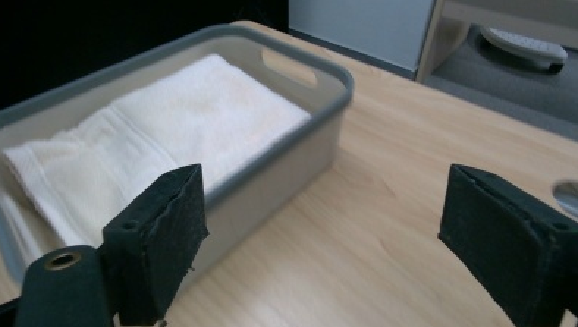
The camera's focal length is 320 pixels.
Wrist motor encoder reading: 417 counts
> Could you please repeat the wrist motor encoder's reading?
The wrist motor encoder reads 417 counts.
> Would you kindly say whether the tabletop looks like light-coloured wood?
Yes, the tabletop has a light wood look.
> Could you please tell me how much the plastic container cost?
The photo can't show that.
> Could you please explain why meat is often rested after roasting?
Resting meat lets its juices settle, so less runs out when it is sliced.
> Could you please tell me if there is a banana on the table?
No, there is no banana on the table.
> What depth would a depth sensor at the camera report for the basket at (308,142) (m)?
0.248 meters.
